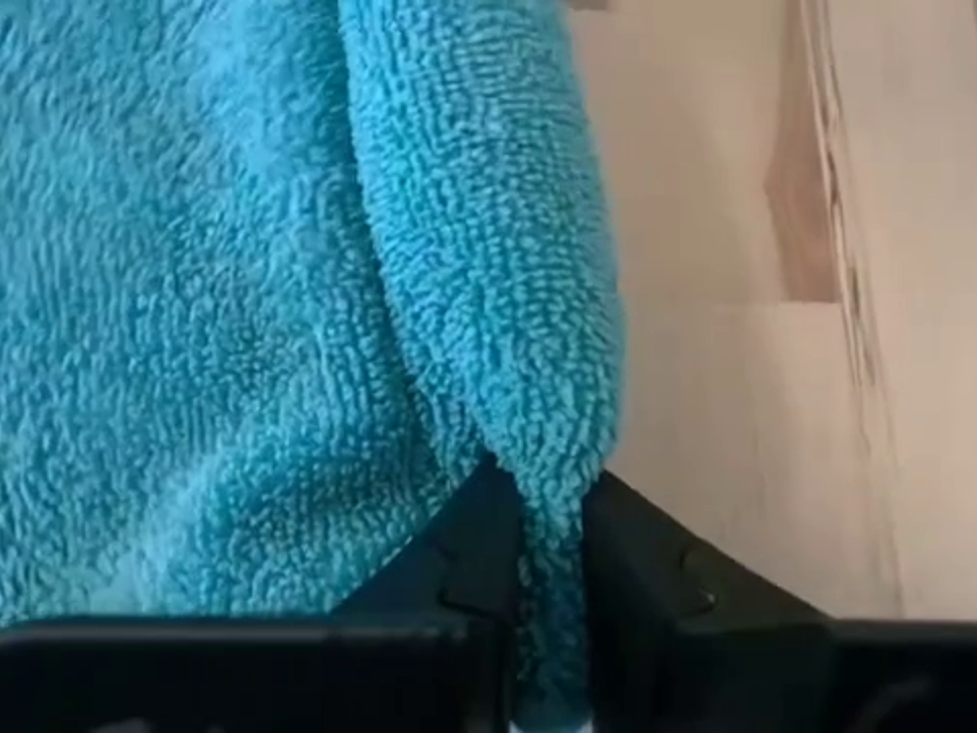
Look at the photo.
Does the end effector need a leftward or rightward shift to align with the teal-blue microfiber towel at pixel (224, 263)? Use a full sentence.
To center on the teal-blue microfiber towel, the arm must translate left.
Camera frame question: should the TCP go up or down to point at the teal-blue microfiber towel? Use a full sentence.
To aim directly at the teal-blue microfiber towel, the end effector must shift, in its own camera frame, up.
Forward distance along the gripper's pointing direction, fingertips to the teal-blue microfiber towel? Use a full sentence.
The fingertips would draw level with the teal-blue microfiber towel after a forward move of 1.2 centimetres.
